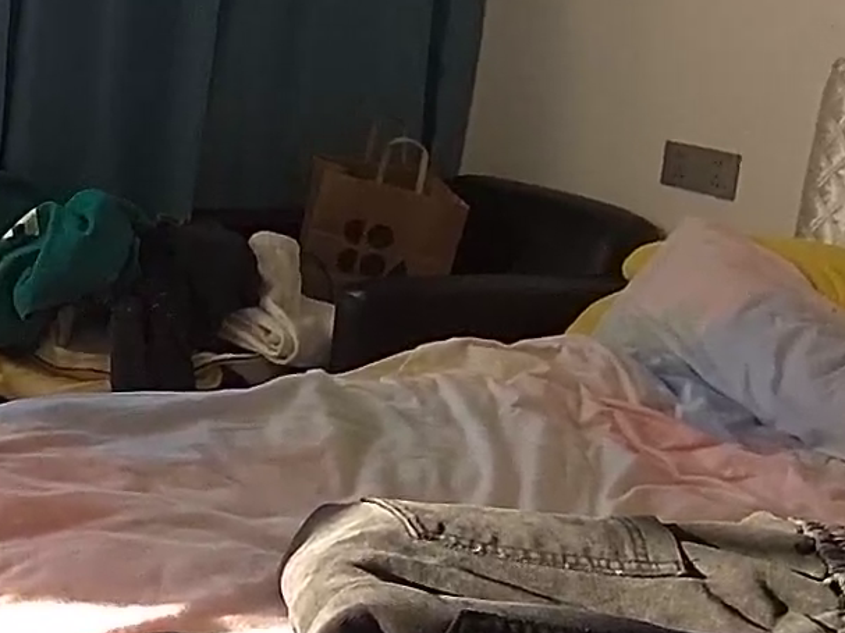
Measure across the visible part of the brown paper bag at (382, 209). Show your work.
True size ≈ 29.9 cm
Edges: (305, 218), (463, 201)
Size in the image = sqrt((463 - 305)^2 + (218 - 201)^2) = 159 px
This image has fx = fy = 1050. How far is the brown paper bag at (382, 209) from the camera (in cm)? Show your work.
Distance from the camera = focal length * true size / size in the image = 1050 * 29.9 / 159 = 197.5 cm
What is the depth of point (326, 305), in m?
1.736
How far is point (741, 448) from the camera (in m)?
0.980
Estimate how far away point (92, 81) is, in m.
1.840
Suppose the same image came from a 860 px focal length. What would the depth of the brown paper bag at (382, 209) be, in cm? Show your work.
Distance from the camera = focal length * true size / size in the image = 860 * 29.9 / 159 = 161.7 cm
